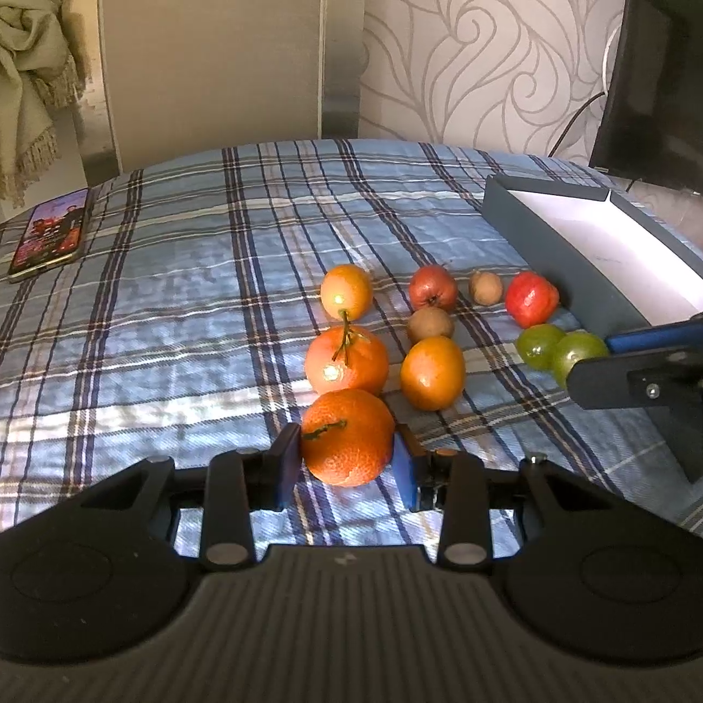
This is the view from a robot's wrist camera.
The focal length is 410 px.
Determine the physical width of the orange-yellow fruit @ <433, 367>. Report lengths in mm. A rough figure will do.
30 millimeters
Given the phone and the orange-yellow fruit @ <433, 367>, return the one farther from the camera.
the phone
